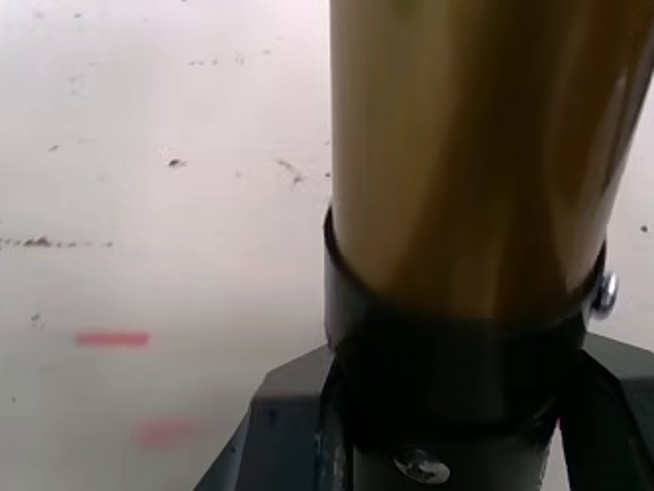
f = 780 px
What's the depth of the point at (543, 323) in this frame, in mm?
It's about 69 millimetres away.
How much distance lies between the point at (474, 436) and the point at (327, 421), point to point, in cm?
Close to 1.5 centimetres.
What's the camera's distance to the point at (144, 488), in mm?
Maybe 98 millimetres.
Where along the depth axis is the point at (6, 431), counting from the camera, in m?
Looks like 0.104 metres.
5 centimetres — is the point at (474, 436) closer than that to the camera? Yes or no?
No
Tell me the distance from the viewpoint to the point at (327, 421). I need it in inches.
It's roughly 2.9 inches from the lens.
